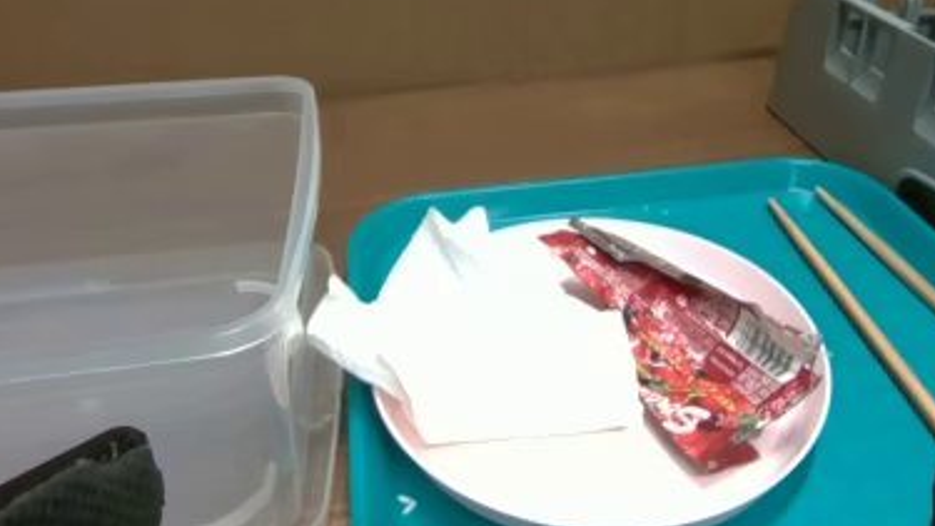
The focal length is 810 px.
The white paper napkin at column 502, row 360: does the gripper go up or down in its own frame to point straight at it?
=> Go down.
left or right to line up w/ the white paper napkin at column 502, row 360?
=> Left, that's it.
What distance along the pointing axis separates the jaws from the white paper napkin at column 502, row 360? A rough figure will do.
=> The white paper napkin at column 502, row 360: 0.19 m.
